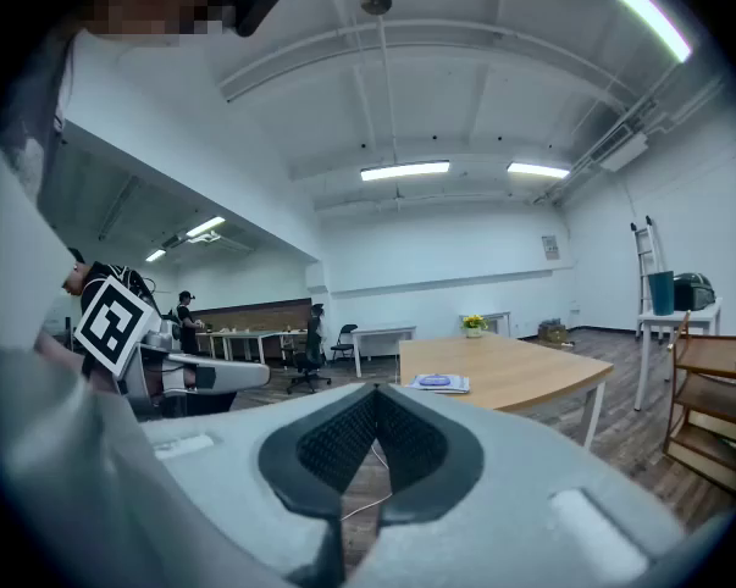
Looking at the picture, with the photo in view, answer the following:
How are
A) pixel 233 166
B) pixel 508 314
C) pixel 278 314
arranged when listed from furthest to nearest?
pixel 278 314, pixel 508 314, pixel 233 166

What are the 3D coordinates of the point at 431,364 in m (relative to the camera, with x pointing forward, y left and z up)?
(0.860, -0.316, -0.355)

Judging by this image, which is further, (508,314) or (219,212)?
(508,314)

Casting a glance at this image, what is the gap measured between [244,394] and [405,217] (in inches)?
161.31

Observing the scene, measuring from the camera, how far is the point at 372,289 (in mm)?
3654

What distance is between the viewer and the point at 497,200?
320.2 cm

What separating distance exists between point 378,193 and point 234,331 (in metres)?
4.520

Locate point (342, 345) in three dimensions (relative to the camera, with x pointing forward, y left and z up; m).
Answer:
(3.322, 0.478, -0.959)

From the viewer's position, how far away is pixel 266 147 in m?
1.934

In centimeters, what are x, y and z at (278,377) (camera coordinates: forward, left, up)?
(282.4, 152.2, -141.3)

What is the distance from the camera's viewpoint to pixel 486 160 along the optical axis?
2.139 meters

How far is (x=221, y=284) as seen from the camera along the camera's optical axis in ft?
13.739

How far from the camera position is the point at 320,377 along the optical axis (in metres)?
2.581

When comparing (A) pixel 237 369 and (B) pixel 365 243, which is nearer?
(A) pixel 237 369

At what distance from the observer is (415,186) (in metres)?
3.127

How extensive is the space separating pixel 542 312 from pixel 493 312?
1.211 metres

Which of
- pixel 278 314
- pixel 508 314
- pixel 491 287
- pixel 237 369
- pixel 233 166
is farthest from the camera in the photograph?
pixel 278 314

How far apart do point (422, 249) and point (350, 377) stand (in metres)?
2.666

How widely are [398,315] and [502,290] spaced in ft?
7.210

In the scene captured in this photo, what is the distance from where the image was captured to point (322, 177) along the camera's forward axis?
8.808 ft

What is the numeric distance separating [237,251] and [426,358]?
16.752 feet

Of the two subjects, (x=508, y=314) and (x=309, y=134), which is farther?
(x=508, y=314)

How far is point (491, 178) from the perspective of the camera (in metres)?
2.761
